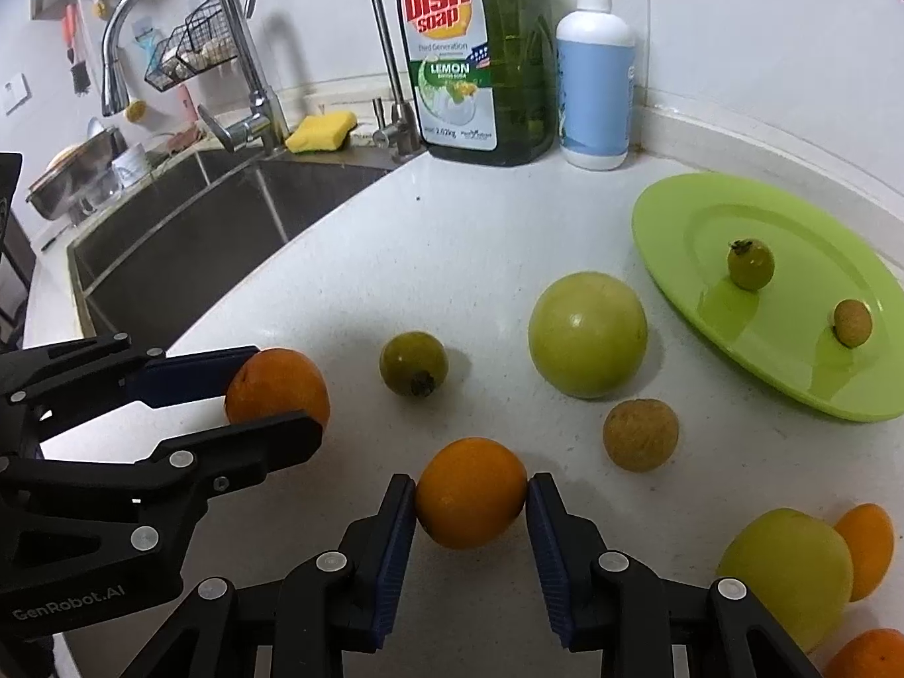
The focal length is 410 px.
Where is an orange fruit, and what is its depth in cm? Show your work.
Location: (473, 485)
Endpoints: (429, 534), (511, 451)
Size in the image = √((511 - 429)² + (534 - 451)²) = 117 px
True size ≈ 3.4 cm
Depth = focal length × true size / size in the image = 410 × 3.4 / 117 = 11.9 cm
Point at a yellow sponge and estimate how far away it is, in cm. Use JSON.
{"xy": [319, 132], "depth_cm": 43.2}
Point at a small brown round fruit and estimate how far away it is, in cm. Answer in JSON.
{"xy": [639, 434], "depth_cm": 13.1}
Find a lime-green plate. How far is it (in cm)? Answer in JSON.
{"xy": [775, 333], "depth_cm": 17.0}
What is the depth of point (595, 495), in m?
0.14
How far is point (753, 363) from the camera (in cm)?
14.5
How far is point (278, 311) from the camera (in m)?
0.23
